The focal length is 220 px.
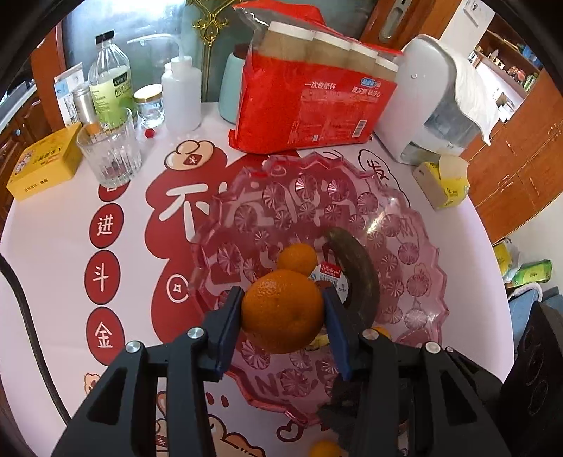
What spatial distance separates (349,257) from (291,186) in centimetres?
10.3

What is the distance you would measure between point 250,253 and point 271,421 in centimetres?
17.9

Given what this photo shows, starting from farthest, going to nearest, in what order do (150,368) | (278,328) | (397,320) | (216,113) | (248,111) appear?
(216,113)
(248,111)
(397,320)
(278,328)
(150,368)

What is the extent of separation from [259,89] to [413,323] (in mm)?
326

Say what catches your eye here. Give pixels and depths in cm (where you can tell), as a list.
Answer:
- pink glass dish (415, 309)
- small labelled packet (330, 277): 24.4 cm
- small orange (298, 258): 20.4 cm
- dark browned banana (354, 271): 22.9 cm
- bench (53, 263)

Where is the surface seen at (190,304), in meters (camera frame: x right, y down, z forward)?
(-0.091, 0.066, 0.199)

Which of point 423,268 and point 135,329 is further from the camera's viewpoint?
point 423,268

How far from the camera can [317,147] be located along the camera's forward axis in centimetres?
35.3

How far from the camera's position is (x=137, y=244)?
210 millimetres

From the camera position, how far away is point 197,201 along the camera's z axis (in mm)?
253

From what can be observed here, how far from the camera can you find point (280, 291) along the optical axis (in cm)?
10.1

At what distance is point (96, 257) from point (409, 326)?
370 mm

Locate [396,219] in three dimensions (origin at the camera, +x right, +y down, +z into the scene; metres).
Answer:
(0.151, -0.025, 0.252)

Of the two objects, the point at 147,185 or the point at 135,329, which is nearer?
the point at 135,329

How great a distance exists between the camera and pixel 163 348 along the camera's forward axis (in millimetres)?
70

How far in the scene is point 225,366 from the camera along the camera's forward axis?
69 millimetres

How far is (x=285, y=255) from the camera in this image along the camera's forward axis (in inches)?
8.09

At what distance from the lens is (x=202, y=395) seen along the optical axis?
0.170 feet
